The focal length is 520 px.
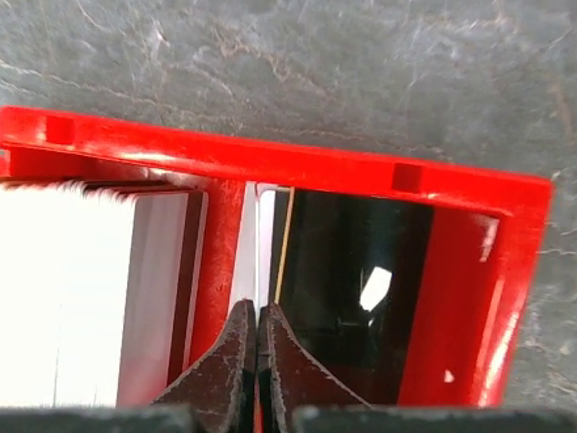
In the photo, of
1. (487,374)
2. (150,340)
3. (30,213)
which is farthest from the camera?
(150,340)

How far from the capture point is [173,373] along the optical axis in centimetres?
20.5

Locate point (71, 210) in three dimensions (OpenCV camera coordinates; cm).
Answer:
(-6.8, -0.2, 15.7)

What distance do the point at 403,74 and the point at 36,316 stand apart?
158 mm

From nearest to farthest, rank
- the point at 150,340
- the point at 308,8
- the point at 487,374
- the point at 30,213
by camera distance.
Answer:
the point at 487,374 < the point at 30,213 < the point at 150,340 < the point at 308,8

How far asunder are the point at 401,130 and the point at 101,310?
129mm

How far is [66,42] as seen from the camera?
208 mm

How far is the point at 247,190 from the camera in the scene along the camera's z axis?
0.206 m

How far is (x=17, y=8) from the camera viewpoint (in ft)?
0.682

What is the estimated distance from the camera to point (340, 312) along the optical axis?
0.203m

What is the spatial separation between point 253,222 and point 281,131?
37 millimetres

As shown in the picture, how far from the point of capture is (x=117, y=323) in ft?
0.525

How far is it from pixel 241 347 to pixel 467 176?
0.216 ft

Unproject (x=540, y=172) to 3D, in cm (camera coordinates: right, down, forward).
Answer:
(9.7, -1.7, 20.3)

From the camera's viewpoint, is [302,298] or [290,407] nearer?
[290,407]

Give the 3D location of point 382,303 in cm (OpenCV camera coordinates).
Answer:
(3.7, 3.4, 20.1)

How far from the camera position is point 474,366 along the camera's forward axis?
0.133 meters

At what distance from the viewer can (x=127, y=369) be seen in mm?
168

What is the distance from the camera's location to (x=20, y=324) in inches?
6.37

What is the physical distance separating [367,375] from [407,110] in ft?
0.349

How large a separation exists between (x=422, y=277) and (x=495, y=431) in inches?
6.69

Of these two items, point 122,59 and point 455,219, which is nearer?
point 455,219
